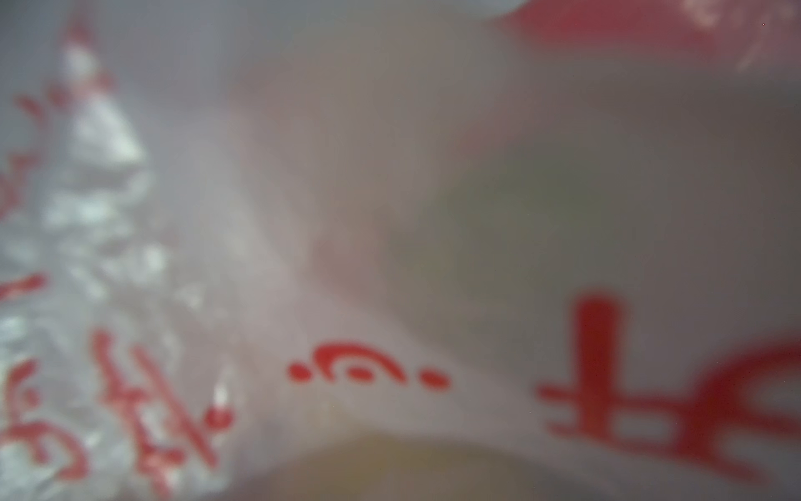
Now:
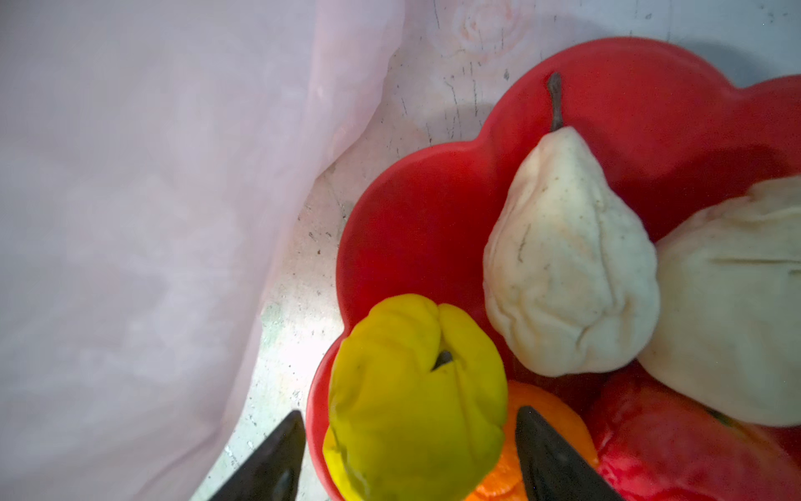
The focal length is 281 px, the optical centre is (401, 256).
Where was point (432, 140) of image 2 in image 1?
out of view
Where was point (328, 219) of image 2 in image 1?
out of view
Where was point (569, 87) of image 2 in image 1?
out of view
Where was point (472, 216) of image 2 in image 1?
out of view
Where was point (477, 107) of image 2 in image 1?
out of view
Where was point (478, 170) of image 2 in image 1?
out of view
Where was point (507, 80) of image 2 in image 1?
out of view
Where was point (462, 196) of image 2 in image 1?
out of view
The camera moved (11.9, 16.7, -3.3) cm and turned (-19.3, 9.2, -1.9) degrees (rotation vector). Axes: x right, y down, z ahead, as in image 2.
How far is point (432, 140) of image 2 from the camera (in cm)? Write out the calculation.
In image 1: out of view, so can't triangulate
Depth ~ 16.1 cm
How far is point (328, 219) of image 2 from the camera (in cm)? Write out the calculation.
In image 1: out of view, so can't triangulate
Depth ~ 17.2 cm
